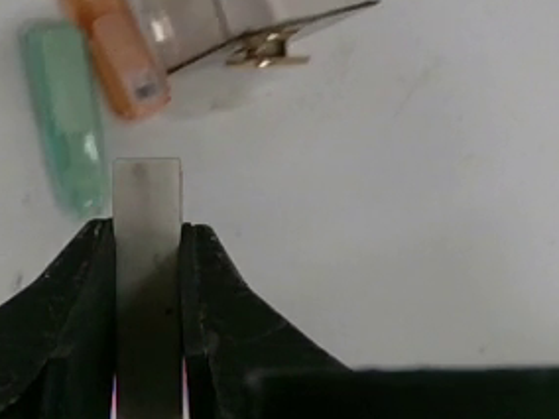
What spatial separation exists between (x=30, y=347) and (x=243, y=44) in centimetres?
25.8

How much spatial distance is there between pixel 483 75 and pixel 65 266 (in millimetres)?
411

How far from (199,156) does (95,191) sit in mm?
61

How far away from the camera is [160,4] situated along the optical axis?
36.2 centimetres

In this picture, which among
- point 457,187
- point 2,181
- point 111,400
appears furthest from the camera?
point 457,187

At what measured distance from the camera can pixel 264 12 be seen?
1.300 feet

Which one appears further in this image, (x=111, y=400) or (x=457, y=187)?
(x=457, y=187)

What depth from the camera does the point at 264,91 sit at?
1.283 feet

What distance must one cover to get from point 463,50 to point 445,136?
5.8 cm

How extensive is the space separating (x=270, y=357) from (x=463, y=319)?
385 millimetres

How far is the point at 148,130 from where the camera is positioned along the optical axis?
0.351 m

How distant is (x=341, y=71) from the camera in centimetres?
42.1

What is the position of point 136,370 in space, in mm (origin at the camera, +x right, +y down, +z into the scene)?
(-25, 27, 131)

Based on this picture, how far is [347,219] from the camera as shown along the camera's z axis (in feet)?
1.354

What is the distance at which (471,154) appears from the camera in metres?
0.470

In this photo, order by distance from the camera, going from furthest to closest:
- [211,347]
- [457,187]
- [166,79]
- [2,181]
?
[457,187] → [166,79] → [2,181] → [211,347]

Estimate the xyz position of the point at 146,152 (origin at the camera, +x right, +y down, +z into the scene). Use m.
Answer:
(-0.061, -0.026, 0.350)

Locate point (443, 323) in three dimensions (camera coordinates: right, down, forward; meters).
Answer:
(0.088, 0.062, 0.443)

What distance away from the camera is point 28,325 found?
9.1cm

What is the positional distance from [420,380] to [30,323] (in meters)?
0.067

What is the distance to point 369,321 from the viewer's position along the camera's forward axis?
0.414m

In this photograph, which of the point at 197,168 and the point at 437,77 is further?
the point at 437,77

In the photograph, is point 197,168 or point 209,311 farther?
point 197,168
